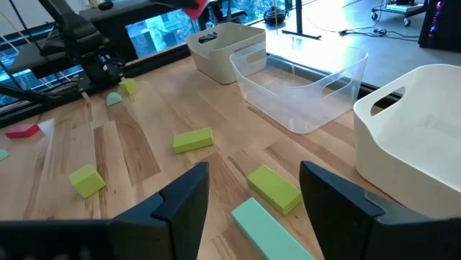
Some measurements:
If the arm adds an item to the right end of the row formed by the teal block @ (277, 245) and the small yellow-green block @ (189, 141), which one does it go next to, the small yellow-green block @ (189, 141) or the teal block @ (277, 245)? Answer in JSON. Answer: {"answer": "the teal block"}
Measuring how far the teal block @ (277, 245) is from the small yellow-green block @ (189, 141), with the tape's end hooked on the teal block @ (277, 245), which way does the tape run across the photo: left or right? Answer in JSON. Answer: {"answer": "left"}
When a scanner sweeps this picture from top to bottom, does it reach the small yellow-green block @ (189, 141) earlier than the teal block @ (277, 245)? Answer in JSON. Answer: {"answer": "yes"}
If the camera moved only as far as the small yellow-green block @ (189, 141) is away, would it still fall short of the teal block @ (277, 245)? Answer in JSON. Answer: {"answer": "no"}
Using a heat-style depth colormap where near is light and far is dark, would the teal block @ (277, 245) or the small yellow-green block @ (189, 141) be the lighter patch? Answer the small yellow-green block @ (189, 141) or the teal block @ (277, 245). Answer in JSON. Answer: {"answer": "the teal block"}
